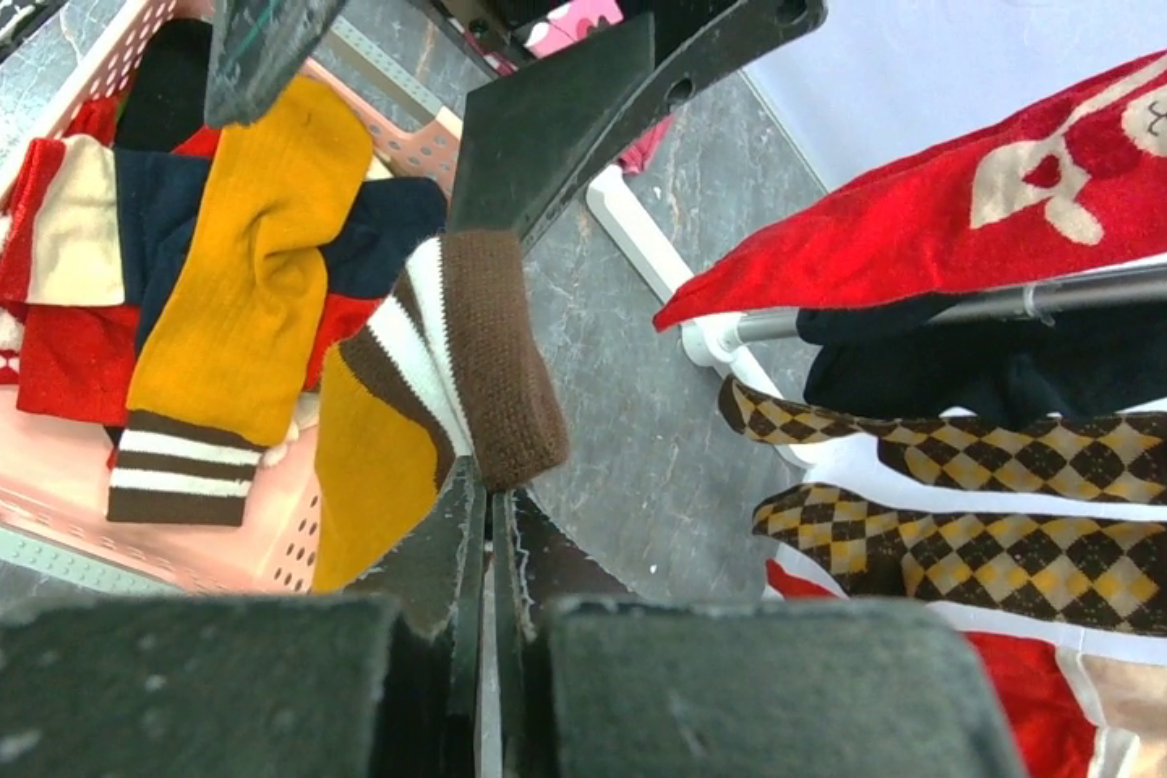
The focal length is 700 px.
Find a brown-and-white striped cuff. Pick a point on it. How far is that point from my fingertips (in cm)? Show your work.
Where the fingertips would meet: at (491, 470), depth ≈ 15.0 cm
Brown-and-white striped cuff: at (185, 462), depth ≈ 36.4 cm
Forward = object depth - fingertip depth = 36.4 - 15.0 = 21.4 cm
Right of the fingertips ≈ -16.2 cm
Down from the fingertips ≈ 2.0 cm
Straight-line distance = sqrt(forward^2 + right^2 + down^2) = sqrt(21.4^2 + (-16.2)^2 + 2.0^2) = 26.9 cm
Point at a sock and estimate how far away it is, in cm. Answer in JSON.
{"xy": [1059, 182], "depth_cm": 22.1}
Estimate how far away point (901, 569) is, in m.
0.48
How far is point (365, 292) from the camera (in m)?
0.42
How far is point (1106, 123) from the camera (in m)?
0.22
